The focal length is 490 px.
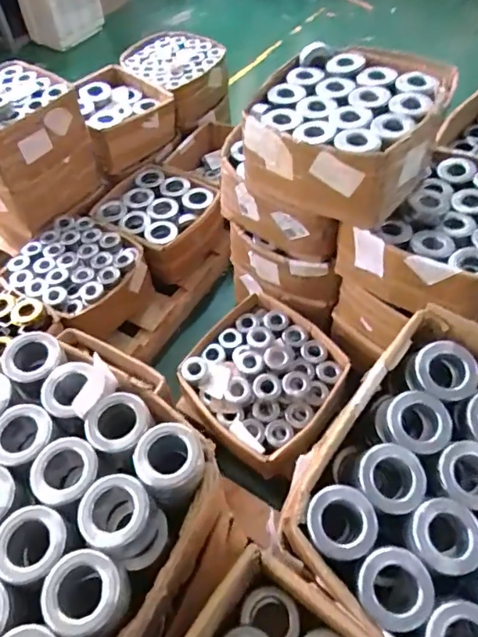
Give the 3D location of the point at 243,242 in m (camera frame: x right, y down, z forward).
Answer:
(0.012, -0.198, 1.270)

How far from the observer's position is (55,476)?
560 millimetres

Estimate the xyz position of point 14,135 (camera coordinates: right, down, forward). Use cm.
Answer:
(-60.9, -49.7, 129.7)

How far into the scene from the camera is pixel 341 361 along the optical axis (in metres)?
1.203

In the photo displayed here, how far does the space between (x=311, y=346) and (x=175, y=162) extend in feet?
3.362

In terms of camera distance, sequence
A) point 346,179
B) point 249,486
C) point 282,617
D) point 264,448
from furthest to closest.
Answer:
point 249,486 > point 264,448 > point 346,179 > point 282,617

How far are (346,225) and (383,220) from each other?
0.254 ft

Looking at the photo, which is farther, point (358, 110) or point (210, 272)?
point (210, 272)

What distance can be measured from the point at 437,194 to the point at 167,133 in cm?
109.8

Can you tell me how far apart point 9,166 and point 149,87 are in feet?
2.665

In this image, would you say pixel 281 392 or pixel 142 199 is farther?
pixel 142 199

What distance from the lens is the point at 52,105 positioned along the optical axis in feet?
4.508

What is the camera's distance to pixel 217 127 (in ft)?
6.245

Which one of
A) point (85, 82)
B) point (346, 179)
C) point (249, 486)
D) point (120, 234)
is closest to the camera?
point (346, 179)

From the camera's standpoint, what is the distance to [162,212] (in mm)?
1624

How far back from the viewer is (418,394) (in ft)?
1.878

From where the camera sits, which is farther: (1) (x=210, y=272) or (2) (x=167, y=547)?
(1) (x=210, y=272)

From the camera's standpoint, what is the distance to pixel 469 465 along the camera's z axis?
0.568 meters

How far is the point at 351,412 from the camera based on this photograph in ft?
1.874

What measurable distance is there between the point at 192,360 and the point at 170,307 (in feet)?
1.239

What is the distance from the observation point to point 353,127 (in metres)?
0.913

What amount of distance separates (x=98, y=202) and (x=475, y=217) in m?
1.177

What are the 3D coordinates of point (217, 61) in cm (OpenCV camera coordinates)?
(-8.4, -102.4, 191.6)
